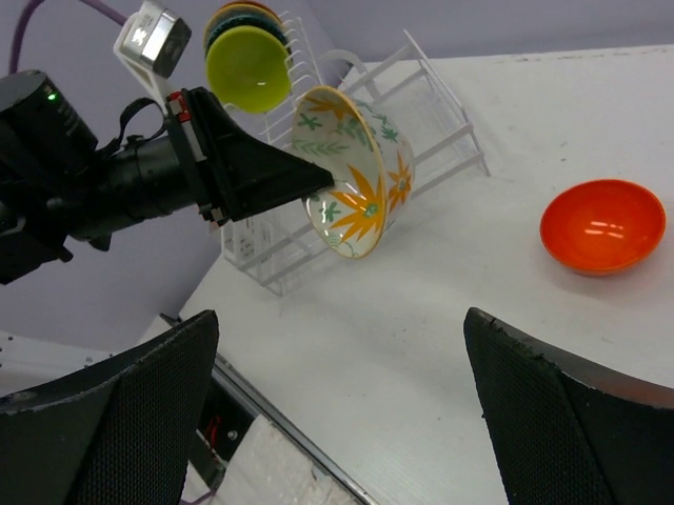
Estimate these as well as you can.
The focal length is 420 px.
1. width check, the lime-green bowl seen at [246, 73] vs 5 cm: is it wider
yep
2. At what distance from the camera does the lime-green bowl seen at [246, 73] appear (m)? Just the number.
0.543
